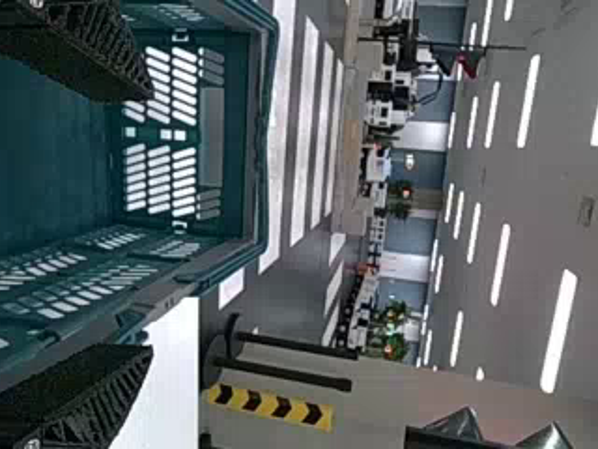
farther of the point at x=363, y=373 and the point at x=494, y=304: point at x=494, y=304
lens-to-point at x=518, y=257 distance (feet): 17.6
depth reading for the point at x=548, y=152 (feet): 15.4
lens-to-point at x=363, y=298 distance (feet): 35.8
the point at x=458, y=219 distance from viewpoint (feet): 34.6
